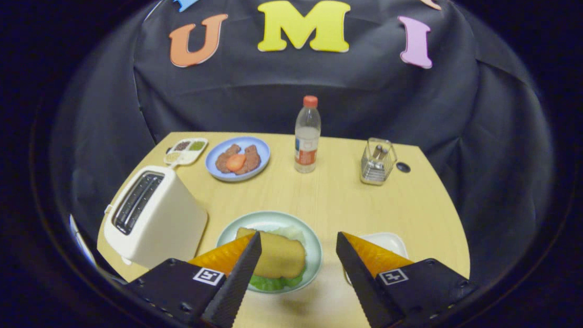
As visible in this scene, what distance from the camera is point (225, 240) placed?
0.964ft

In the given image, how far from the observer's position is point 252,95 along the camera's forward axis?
0.660 metres

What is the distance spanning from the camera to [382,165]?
38.9cm

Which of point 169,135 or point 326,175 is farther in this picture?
point 169,135

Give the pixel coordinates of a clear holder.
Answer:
(378, 161)

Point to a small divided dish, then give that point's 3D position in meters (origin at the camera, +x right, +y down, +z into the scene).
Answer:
[186,151], at (-0.387, -0.052, 0.534)

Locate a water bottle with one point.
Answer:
(307,135)

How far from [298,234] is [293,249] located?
0.066 meters

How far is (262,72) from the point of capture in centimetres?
59.0

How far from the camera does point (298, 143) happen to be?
42.3 centimetres

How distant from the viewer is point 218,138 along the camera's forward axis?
0.630m

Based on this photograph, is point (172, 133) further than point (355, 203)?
Yes

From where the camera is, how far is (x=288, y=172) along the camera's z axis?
1.612ft

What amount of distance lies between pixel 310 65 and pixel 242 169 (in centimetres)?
51.1

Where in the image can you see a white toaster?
[152, 215]

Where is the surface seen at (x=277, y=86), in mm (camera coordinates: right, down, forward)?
(-62, -365, 626)

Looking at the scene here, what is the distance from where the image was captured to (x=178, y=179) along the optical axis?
0.827 ft

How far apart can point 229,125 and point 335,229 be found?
69.2cm

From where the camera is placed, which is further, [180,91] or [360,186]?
[180,91]

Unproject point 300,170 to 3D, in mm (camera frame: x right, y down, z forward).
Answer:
(26, 21, 483)

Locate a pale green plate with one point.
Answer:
(313, 243)

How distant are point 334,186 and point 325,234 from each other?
6.37 inches

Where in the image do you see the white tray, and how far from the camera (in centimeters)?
(389, 242), 28.2 centimeters
